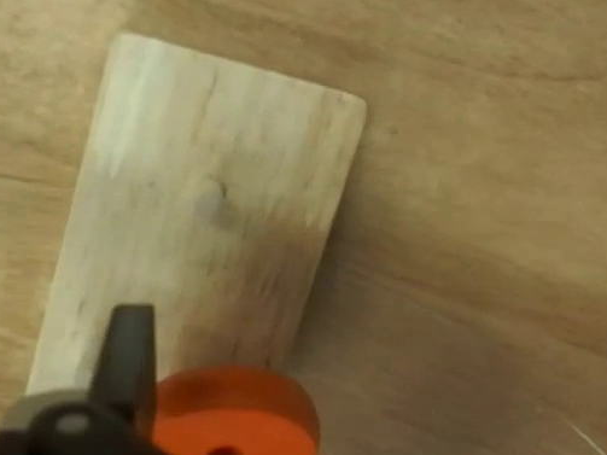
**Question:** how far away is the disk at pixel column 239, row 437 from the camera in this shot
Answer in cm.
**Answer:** 16.8 cm

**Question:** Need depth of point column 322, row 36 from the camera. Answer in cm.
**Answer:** 19.0 cm

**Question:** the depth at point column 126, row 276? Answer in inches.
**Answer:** 7.4 in

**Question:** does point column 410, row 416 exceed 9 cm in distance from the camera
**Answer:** yep

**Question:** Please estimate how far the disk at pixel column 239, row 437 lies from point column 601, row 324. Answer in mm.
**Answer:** 96 mm

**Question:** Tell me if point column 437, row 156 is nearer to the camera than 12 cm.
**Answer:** nope

